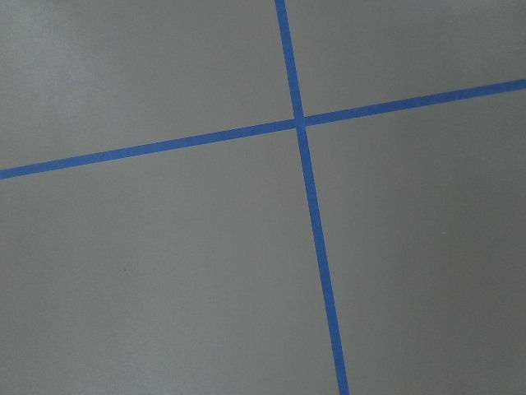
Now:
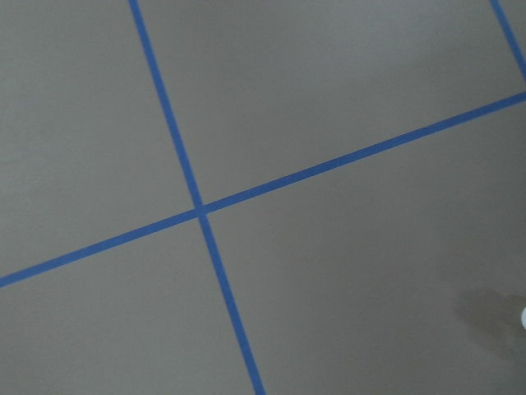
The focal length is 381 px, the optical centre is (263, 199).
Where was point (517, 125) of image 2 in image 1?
out of view
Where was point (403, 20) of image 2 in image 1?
out of view
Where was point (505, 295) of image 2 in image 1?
out of view
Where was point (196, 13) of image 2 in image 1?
out of view
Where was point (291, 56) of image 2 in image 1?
out of view
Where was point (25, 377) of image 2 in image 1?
[137, 237]
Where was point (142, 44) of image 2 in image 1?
out of view
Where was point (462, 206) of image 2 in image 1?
out of view
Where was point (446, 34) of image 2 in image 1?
out of view
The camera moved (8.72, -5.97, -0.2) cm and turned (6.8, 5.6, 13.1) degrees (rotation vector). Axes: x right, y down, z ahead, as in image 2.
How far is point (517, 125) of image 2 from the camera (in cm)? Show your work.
In image 1: out of view, so can't triangulate
Estimated depth: about 42.8 cm
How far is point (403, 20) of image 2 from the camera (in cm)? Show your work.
In image 1: out of view, so can't triangulate
Estimated depth: about 44.1 cm
